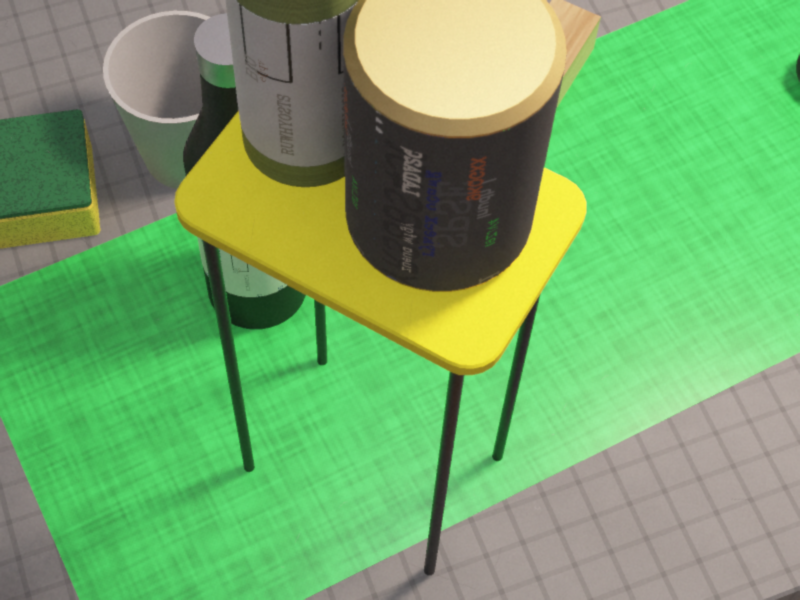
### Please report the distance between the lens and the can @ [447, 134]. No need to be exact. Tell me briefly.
Close to 45 cm.

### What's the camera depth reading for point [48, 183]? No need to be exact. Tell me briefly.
Around 84 cm.

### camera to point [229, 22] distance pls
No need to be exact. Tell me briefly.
Estimated at 51 cm.

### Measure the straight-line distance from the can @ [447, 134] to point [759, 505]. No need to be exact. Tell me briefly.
43 cm

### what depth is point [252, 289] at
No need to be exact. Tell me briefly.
Depth: 80 cm.

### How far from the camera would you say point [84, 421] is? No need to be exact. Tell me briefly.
Roughly 81 cm from the viewpoint.

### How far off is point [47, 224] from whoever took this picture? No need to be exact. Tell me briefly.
About 85 cm.

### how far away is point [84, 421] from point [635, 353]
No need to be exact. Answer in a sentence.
That's roughly 32 cm.

